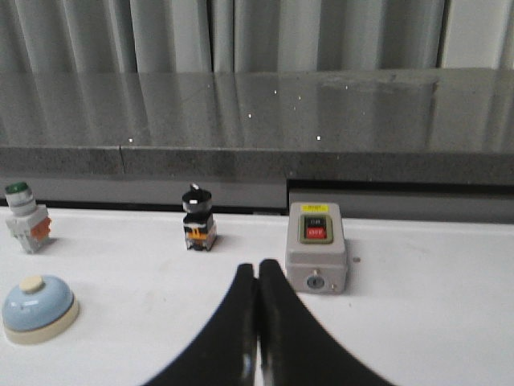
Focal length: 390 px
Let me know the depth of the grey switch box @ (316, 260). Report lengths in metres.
0.379 m.
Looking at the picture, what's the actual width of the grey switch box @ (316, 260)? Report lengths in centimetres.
5.6 cm.
